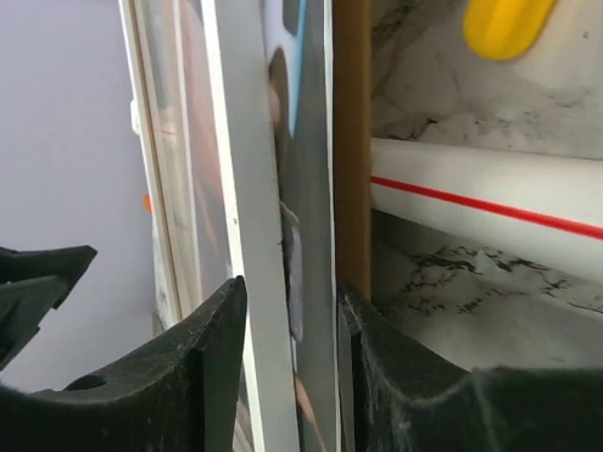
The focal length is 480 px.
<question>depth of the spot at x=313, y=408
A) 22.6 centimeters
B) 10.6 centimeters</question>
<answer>A</answer>
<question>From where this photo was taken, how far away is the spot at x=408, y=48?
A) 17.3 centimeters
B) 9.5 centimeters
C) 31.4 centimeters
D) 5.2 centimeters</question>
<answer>A</answer>
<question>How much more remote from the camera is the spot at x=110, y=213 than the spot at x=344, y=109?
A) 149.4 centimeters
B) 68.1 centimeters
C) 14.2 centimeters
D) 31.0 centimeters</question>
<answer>B</answer>
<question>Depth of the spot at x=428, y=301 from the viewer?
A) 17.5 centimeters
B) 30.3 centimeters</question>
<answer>A</answer>
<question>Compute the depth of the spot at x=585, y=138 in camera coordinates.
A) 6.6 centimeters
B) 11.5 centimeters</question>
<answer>B</answer>
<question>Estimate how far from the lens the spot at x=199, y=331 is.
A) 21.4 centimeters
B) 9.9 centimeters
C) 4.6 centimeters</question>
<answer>B</answer>
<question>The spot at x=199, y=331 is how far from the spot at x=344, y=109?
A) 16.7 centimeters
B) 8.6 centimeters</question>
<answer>B</answer>
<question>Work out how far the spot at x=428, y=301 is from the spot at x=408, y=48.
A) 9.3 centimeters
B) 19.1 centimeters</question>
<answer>A</answer>
